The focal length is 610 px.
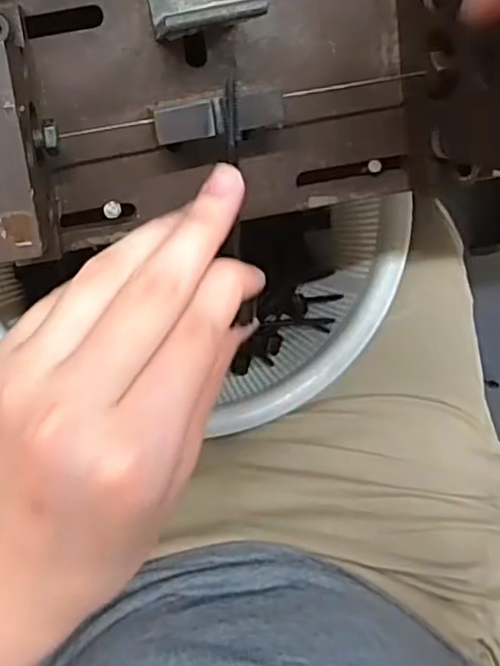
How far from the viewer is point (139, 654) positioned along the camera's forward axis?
1.108 feet

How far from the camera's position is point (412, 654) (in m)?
0.367

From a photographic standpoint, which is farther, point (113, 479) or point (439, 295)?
point (439, 295)

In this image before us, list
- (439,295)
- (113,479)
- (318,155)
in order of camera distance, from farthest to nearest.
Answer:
(439,295), (318,155), (113,479)

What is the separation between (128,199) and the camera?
0.258m

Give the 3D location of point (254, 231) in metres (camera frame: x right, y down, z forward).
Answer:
(0.001, -0.096, 0.554)

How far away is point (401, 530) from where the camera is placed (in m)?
0.461

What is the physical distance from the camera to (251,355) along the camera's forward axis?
54.0 centimetres

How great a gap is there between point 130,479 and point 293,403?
1.093 feet

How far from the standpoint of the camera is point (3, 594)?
7.55 inches

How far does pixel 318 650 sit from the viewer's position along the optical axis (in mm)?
340

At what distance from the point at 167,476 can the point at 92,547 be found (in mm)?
29

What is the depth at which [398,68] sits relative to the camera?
10.26 inches

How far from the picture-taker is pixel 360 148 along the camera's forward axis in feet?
0.904

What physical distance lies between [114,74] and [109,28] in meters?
0.019

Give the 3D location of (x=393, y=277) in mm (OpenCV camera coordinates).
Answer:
(103, -50, 498)

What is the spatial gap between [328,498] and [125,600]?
154mm

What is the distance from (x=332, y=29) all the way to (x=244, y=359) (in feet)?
1.068

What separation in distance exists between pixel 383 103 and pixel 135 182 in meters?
0.113

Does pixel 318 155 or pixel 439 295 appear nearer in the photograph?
pixel 318 155

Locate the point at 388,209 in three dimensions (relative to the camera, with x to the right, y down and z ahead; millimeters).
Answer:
(102, -102, 494)

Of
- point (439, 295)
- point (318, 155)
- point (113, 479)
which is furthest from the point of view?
point (439, 295)
